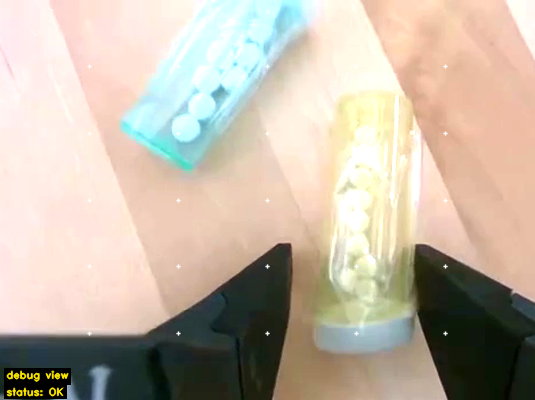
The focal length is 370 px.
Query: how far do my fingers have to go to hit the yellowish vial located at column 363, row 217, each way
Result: 2 millimeters to the right, 14 millimeters up, 4 millimeters forward
